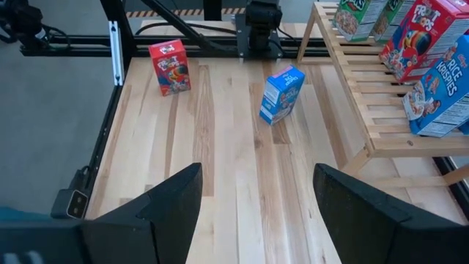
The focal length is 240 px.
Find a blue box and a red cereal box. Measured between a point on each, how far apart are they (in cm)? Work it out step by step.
Blue box: pixel (283, 83), depth ≈ 47.2 cm
Red cereal box: pixel (166, 51), depth ≈ 51.1 cm
Offset in the image plane ≈ 25.8 cm
Depth offset = 51.1 - 47.2 = 3.9 cm
Total distance = sqrt(offset in the image plane^2 + depth offset^2) = sqrt(25.8^2 + 3.9^2) = 26.1 cm
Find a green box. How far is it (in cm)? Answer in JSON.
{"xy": [394, 18], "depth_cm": 43.3}
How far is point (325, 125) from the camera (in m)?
0.580
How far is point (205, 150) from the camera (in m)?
0.522
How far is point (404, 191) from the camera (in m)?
0.490
